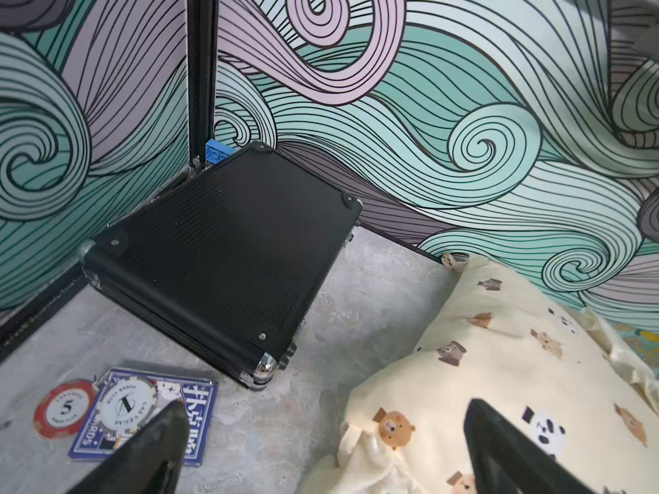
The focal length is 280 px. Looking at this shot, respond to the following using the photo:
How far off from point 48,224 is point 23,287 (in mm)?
61

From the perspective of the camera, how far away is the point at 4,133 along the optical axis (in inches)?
8.60

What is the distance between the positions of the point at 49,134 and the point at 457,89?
45.6 centimetres

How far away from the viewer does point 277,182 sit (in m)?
0.397

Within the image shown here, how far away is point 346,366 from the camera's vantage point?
316mm

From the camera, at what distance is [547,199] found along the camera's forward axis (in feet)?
1.430

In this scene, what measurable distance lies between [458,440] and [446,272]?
31.4cm

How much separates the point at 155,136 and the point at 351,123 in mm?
288

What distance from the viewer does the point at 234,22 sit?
1.274ft

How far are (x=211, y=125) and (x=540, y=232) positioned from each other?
0.593 m

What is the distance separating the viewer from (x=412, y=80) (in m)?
0.378

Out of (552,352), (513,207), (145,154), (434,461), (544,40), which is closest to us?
(434,461)

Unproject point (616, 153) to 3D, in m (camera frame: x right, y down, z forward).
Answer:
(0.389, -0.119, 0.378)

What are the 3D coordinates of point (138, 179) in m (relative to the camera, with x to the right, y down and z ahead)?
(-0.272, -0.090, 0.391)

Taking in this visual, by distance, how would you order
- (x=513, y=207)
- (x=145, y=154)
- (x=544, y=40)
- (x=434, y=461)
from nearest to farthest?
(x=434, y=461) < (x=544, y=40) < (x=145, y=154) < (x=513, y=207)

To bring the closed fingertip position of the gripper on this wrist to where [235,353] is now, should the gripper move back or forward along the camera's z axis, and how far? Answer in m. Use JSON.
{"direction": "forward", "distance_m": 0.144}

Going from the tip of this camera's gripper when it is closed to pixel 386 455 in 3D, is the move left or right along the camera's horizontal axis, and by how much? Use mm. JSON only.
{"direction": "right", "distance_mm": 46}

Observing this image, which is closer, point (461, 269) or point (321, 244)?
point (321, 244)

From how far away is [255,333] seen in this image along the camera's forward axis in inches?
9.80

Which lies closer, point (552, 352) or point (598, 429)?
point (598, 429)

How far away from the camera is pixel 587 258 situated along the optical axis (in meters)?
0.488

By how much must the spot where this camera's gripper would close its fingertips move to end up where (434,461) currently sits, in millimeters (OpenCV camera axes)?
(81, 102, 115)

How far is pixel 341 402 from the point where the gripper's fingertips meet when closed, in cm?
22.1

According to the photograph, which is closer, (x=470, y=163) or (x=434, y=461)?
(x=434, y=461)

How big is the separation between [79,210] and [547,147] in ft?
1.985

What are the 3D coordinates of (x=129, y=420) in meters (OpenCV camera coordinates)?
(-0.156, 0.127, 0.213)

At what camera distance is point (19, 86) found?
0.712 feet
